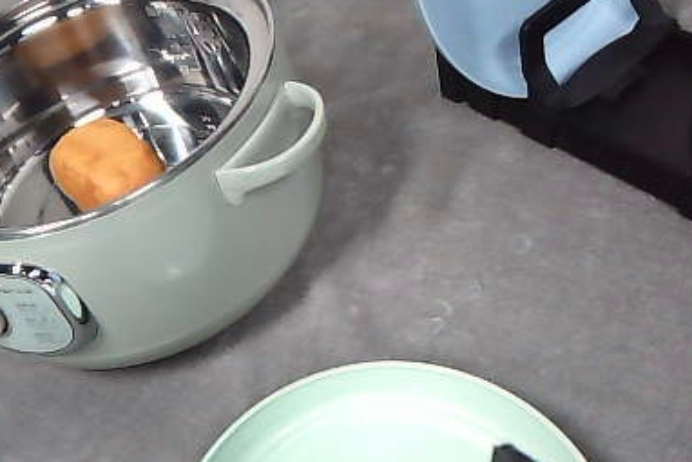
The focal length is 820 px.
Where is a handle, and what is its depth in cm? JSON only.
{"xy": [236, 180], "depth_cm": 40.3}
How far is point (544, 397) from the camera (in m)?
0.409
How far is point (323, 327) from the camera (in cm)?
47.5
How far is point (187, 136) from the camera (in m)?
0.564
